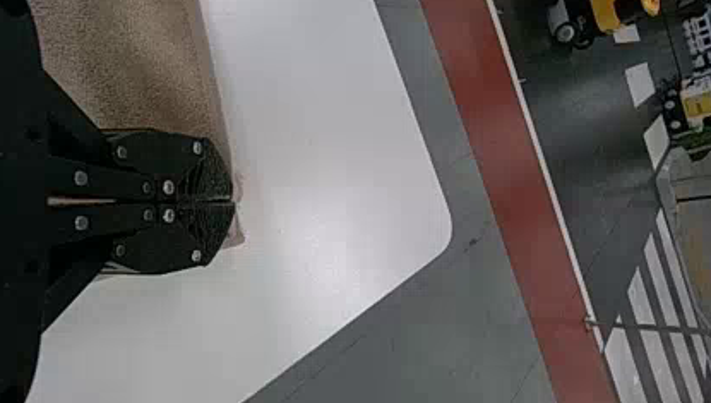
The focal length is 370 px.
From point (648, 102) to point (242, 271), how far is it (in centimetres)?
766.2

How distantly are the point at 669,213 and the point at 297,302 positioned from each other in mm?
6569

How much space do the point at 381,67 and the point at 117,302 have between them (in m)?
0.33

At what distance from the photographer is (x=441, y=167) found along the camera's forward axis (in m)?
1.83

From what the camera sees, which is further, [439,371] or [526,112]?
[526,112]

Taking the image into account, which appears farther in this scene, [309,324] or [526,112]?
[526,112]

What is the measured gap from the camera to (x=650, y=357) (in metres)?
3.51

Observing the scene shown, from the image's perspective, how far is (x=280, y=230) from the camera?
29.5 centimetres

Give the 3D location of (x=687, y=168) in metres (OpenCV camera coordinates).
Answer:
(5.869, -0.577, 6.465)

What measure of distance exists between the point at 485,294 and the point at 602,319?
170.9 cm

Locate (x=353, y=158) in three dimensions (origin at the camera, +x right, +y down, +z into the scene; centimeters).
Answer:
(-0.2, -4.1, 35.9)

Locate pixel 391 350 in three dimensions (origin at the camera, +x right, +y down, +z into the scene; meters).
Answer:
(0.136, 0.567, 1.414)

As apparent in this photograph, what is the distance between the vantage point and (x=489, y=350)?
1820 mm

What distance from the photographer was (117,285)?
0.22 meters

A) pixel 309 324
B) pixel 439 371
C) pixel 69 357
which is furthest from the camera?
pixel 439 371

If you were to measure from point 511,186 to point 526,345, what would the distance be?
36.48 inches

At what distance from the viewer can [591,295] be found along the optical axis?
112.36 inches

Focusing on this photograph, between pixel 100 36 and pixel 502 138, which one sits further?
pixel 502 138

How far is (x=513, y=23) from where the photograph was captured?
279.4 cm

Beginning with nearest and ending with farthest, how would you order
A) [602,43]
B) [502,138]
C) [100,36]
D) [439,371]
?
[100,36]
[439,371]
[502,138]
[602,43]

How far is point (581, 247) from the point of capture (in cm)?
287.2

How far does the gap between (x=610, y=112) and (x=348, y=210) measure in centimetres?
503.5

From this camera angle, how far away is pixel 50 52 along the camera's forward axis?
0.22 meters
